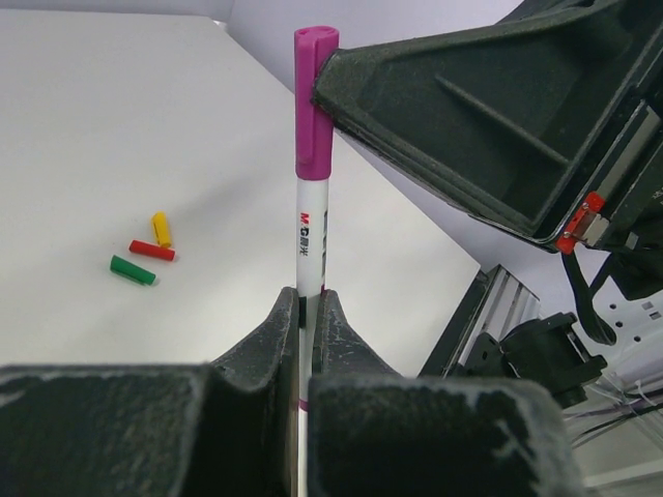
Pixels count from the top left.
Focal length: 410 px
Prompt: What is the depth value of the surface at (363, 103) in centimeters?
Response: 11.1 cm.

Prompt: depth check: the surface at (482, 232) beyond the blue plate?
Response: This image doesn't seem to have a blue plate in it.

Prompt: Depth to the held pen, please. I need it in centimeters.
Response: 13.1 cm.

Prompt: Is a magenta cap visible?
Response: Yes.

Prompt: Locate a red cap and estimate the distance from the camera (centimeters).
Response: (153, 250), 39.9 cm

